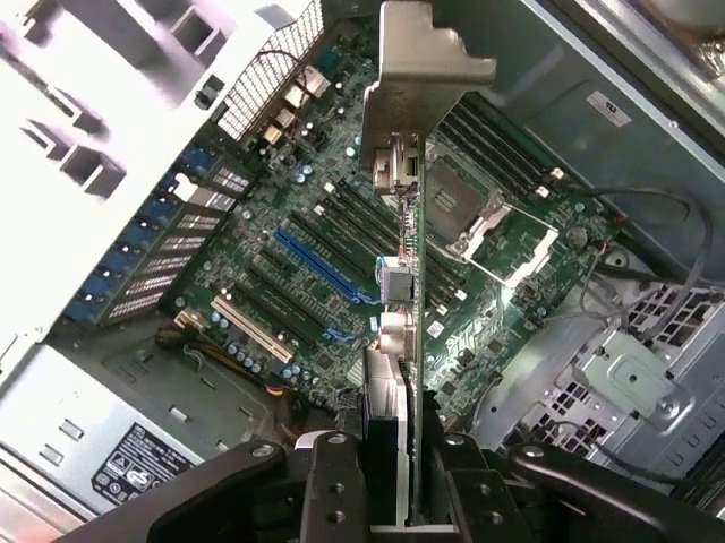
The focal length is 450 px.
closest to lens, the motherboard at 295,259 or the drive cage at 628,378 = The drive cage.
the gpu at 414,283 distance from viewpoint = 133 millimetres.
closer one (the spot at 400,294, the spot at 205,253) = The spot at 400,294.
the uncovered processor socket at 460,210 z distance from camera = 398 millimetres.
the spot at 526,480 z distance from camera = 97 millimetres.
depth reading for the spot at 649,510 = 79 millimetres.
